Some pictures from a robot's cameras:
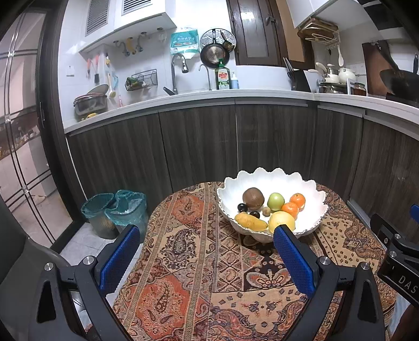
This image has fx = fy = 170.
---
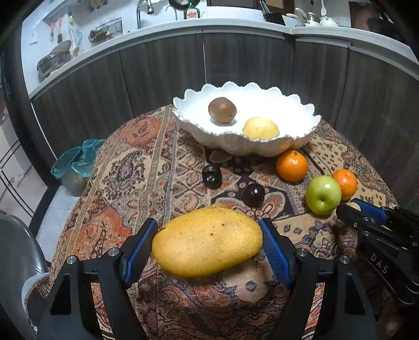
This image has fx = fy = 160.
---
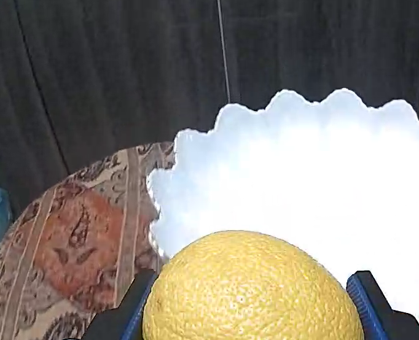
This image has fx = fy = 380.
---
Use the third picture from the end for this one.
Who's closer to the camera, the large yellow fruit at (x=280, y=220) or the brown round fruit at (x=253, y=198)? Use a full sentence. Of the large yellow fruit at (x=280, y=220) and the brown round fruit at (x=253, y=198), the camera is closer to the large yellow fruit.
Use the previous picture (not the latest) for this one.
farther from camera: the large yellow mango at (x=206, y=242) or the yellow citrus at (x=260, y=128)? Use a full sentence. In terms of distance to the camera, between the large yellow mango at (x=206, y=242) and the yellow citrus at (x=260, y=128) the larger belongs to the yellow citrus.
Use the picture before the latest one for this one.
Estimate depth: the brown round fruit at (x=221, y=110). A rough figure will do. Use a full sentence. In camera coordinates, the brown round fruit at (x=221, y=110) has a depth of 12 in.
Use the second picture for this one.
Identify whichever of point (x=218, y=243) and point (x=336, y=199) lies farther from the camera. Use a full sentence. Of point (x=218, y=243) and point (x=336, y=199), the camera is farther from point (x=336, y=199).
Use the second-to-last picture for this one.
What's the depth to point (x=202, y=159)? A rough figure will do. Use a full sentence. The scene depth at point (x=202, y=159) is 10 in.
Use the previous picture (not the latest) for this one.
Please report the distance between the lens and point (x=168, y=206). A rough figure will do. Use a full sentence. The range from the camera to point (x=168, y=206) is 7 in.
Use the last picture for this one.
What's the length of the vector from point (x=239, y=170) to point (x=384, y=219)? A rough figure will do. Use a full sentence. The direct distance between point (x=239, y=170) and point (x=384, y=219) works out to 6 in.
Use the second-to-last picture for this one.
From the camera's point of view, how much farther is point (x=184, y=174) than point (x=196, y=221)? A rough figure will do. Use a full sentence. The front-to-back separation from point (x=196, y=221) back to point (x=184, y=174) is 5 in.
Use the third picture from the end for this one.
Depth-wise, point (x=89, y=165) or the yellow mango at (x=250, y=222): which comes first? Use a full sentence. Point (x=89, y=165) and the yellow mango at (x=250, y=222) differ in depth, and the closer of them is the yellow mango at (x=250, y=222).
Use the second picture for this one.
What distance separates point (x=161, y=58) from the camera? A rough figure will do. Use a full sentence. The z-distance from the camera to point (x=161, y=58) is 22 in.
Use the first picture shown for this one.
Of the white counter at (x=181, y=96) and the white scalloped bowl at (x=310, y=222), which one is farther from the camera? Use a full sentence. As for the white scalloped bowl at (x=310, y=222) and the white counter at (x=181, y=96), the farther away is the white counter.
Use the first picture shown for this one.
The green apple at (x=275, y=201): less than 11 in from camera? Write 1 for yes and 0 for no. 0
